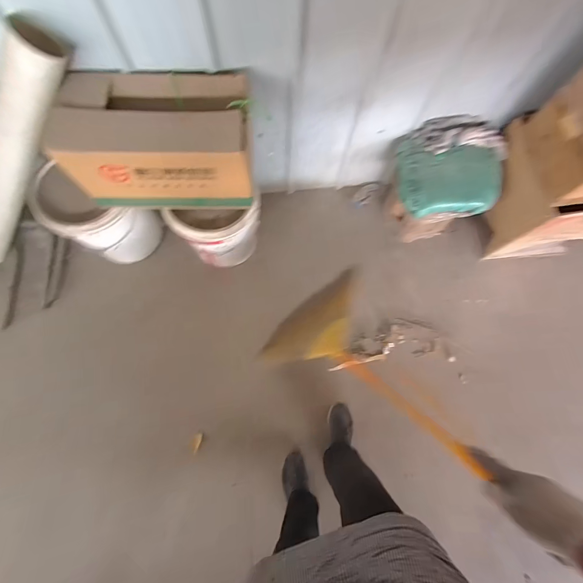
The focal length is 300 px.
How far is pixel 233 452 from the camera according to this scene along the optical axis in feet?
3.893

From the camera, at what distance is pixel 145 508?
1.056 m

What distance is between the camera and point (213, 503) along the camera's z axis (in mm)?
1107

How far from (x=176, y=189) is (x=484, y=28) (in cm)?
96.5

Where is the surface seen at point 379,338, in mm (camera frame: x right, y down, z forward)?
(369, 198, 1265)

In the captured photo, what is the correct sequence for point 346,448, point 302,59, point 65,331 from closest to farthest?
point 302,59 → point 346,448 → point 65,331

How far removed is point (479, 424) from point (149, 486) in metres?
1.299

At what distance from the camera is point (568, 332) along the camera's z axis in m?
1.553

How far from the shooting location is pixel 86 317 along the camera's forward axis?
1.505m

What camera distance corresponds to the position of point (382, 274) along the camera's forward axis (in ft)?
4.358

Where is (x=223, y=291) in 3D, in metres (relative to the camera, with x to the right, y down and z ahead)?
(-0.303, 0.001, 1.330)

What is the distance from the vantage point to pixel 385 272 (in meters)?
1.323

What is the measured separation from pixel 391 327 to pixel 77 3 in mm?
1347

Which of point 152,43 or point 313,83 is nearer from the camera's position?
point 152,43

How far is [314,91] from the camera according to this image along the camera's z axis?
0.922 m

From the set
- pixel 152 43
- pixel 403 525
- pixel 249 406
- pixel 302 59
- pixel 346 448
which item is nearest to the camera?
pixel 403 525

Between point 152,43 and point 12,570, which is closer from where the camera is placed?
point 152,43

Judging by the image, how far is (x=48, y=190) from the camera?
98.1 cm

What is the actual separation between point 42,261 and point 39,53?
936 millimetres

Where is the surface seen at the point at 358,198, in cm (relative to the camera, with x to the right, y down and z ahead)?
(32.0, -44.4, 142.8)

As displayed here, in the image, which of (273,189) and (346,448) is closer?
(346,448)

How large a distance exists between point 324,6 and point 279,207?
2.678 feet

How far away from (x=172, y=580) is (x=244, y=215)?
125.9cm
